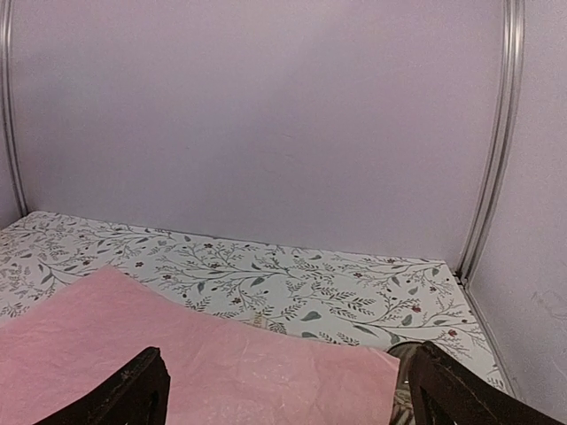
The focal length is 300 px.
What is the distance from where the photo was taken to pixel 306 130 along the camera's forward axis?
1.697 ft

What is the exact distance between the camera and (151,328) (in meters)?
0.372

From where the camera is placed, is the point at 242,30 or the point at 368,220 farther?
the point at 368,220

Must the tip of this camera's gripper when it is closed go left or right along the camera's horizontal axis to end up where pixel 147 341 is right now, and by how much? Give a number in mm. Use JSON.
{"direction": "left", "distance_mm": 185}

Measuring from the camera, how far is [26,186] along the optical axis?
0.671 metres

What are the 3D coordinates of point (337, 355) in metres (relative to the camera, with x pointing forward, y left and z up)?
(0.276, -0.052, -0.144)

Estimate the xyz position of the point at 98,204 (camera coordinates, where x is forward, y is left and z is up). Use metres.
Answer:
(0.649, 0.459, 0.015)

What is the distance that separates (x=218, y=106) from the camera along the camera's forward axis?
522mm

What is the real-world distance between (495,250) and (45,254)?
91.3 cm

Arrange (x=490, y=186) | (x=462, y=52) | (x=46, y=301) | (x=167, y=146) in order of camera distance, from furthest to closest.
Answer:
(x=167, y=146)
(x=490, y=186)
(x=462, y=52)
(x=46, y=301)

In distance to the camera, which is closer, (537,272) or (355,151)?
(537,272)

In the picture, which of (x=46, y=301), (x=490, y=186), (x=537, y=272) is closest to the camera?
(x=537, y=272)

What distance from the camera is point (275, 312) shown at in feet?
1.418

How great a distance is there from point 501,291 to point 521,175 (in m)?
0.208

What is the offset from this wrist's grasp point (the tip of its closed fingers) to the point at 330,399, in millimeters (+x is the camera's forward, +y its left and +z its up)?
(157, -43, -130)

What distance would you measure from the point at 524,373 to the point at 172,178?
0.729 meters

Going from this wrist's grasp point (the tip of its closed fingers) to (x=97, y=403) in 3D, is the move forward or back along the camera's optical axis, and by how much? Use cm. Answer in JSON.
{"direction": "back", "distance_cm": 3.8}

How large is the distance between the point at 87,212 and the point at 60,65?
38.0cm

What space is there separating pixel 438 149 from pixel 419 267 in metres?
0.234

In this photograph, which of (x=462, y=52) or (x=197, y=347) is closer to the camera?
(x=197, y=347)

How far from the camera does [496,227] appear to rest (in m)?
0.478

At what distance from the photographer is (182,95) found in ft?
1.711

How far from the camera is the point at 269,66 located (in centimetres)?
48.2

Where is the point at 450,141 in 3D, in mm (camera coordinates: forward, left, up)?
(483, -302, 127)

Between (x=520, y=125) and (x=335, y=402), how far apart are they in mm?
518

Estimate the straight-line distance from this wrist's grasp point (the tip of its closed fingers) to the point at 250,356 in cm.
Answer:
25.0

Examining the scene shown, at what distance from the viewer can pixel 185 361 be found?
0.325m
